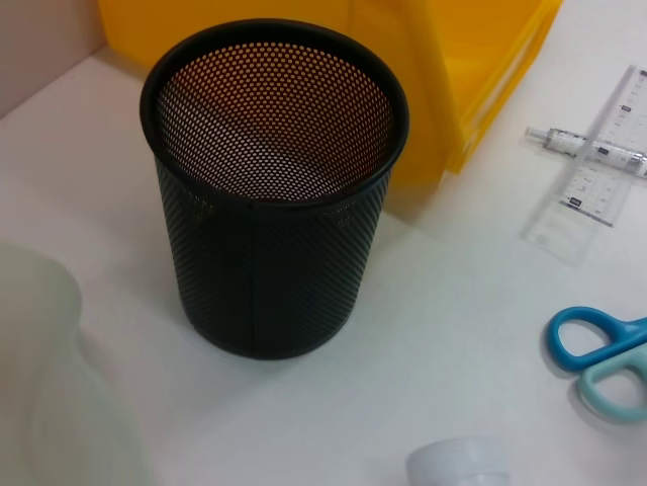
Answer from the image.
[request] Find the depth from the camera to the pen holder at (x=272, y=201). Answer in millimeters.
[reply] Around 171mm.
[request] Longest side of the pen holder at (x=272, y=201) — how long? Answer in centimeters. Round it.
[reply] I'd say 13cm.
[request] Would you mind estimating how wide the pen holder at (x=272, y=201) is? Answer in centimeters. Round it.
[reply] Close to 8cm.
